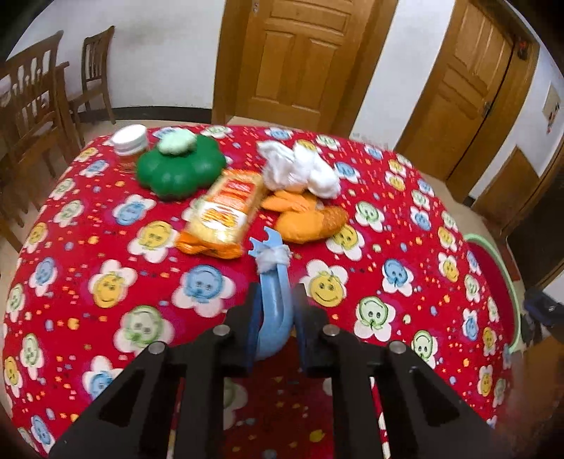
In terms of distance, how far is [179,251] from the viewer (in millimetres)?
149

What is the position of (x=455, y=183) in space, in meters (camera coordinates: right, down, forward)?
(1.693, -0.480, 1.539)

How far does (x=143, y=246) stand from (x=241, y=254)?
7.9 cm

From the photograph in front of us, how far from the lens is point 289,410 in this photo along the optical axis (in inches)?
3.77

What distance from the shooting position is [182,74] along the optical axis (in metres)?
1.091

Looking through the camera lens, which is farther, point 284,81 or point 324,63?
point 284,81

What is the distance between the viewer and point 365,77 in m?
0.996

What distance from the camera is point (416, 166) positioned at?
5.350ft

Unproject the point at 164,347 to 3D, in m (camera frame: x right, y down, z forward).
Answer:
(-0.041, 0.040, 0.062)

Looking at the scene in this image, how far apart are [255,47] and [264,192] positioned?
1.542 metres

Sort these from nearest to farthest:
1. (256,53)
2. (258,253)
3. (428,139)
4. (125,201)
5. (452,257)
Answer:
(258,253)
(125,201)
(452,257)
(256,53)
(428,139)

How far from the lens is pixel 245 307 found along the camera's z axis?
0.296 ft

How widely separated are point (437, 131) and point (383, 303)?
1941 mm

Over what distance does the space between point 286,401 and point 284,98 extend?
168.2 centimetres

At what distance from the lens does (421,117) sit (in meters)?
1.098

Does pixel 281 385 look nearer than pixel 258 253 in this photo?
Yes

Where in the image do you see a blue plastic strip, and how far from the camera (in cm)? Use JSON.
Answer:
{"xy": [274, 304], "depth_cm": 10.8}

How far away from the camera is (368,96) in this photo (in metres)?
1.089

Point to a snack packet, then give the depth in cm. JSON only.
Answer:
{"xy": [226, 212], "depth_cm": 15.3}
